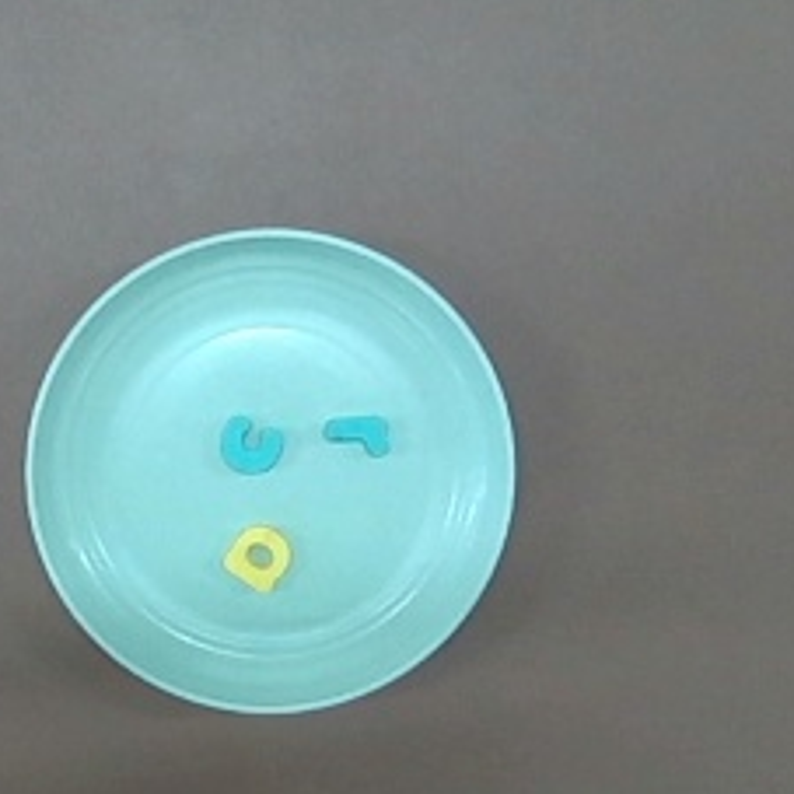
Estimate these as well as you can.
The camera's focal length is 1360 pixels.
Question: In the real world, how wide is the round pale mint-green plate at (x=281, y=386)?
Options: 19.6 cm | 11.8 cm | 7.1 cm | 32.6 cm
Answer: 19.6 cm

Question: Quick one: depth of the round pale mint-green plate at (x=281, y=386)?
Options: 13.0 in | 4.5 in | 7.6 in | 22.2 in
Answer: 22.2 in

